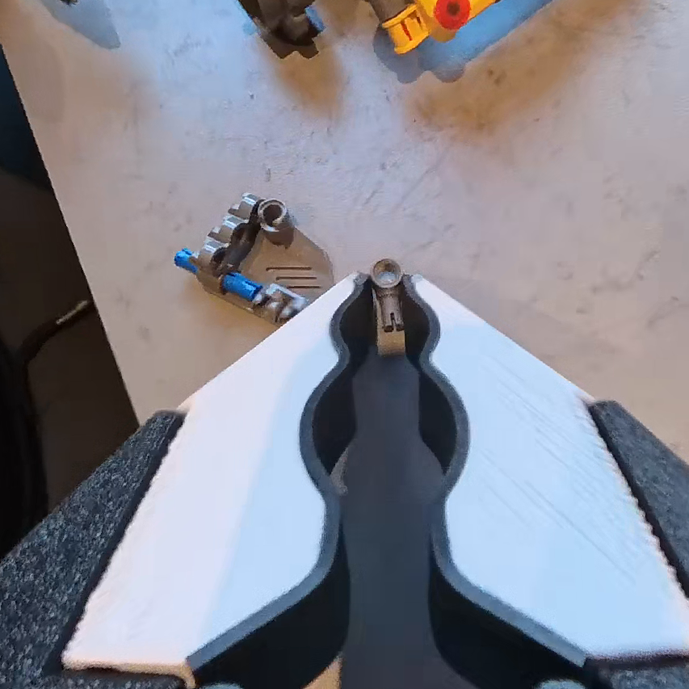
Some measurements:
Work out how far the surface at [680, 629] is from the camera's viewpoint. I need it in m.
0.063m
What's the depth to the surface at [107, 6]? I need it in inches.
8.0in
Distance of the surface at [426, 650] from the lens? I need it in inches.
5.3in
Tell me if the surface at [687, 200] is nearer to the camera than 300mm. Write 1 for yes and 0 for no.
1
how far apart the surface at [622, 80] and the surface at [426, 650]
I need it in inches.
5.6in
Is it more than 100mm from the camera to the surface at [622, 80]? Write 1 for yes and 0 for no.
1
